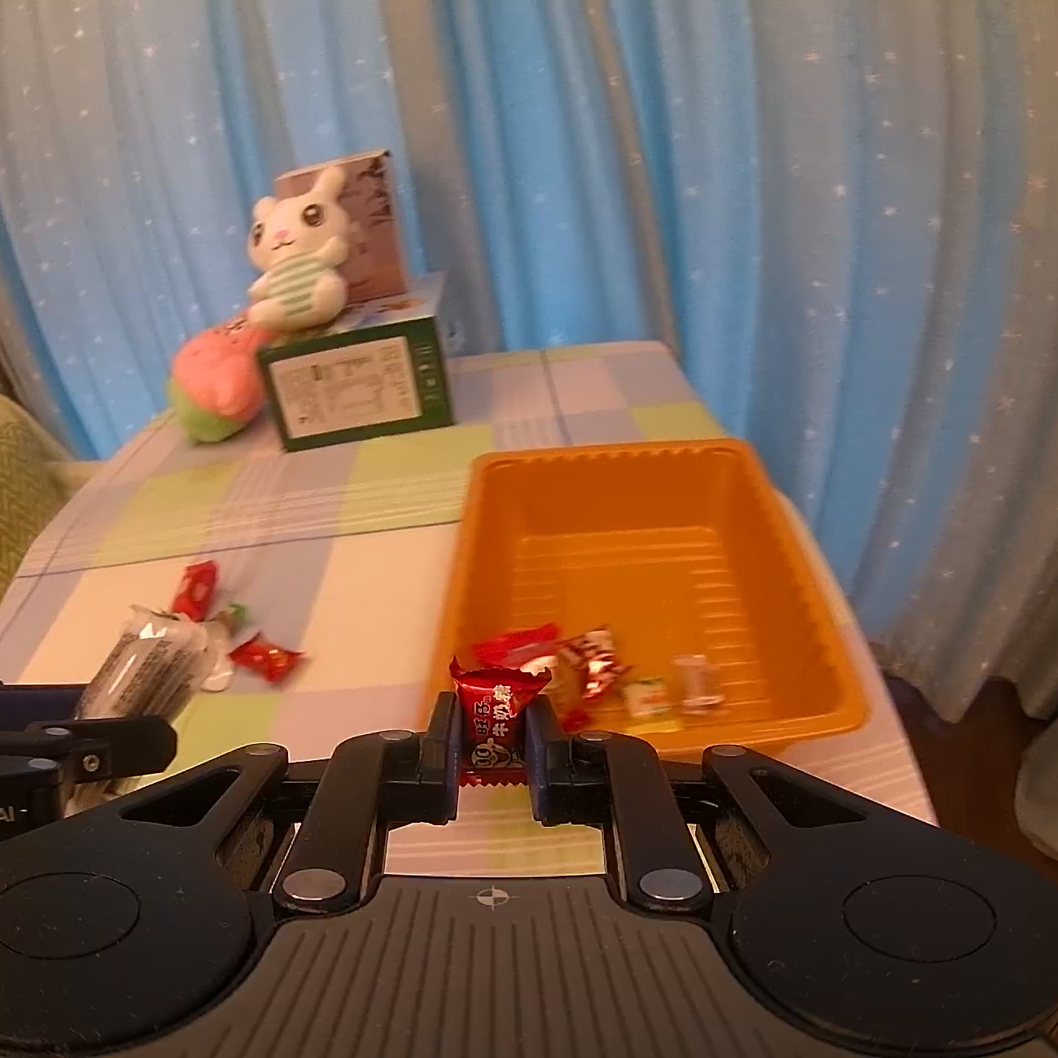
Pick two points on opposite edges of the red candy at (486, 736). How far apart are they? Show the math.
Physical size ≈ 2.8 cm
Edges: (478, 780), (500, 668)
Apparent size = √((500 − 478)² + (780 − 668)²) = 114 px
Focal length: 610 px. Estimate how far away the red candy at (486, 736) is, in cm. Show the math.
Distance from the camera = focal length × physical size ÷ apparent size = 610 × 2.8 ÷ 114 = 15.0 cm
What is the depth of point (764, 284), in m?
0.774
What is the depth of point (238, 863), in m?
0.064
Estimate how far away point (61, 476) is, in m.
1.259
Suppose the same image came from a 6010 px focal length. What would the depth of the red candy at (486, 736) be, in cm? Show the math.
Distance from the camera = focal length × physical size ÷ apparent size = 6010 × 2.8 ÷ 114 = 147.6 cm
